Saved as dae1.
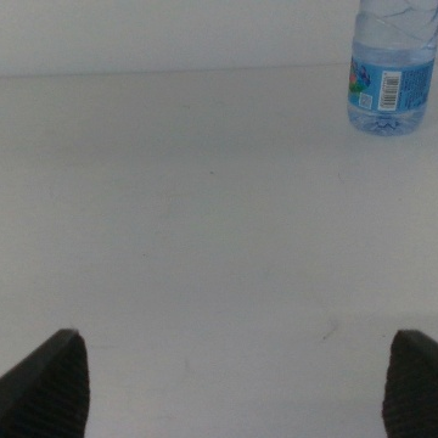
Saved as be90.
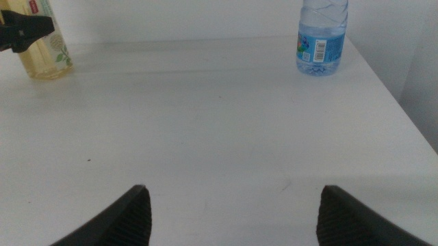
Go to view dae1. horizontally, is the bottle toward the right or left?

right

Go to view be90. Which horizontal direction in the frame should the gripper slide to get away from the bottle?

left

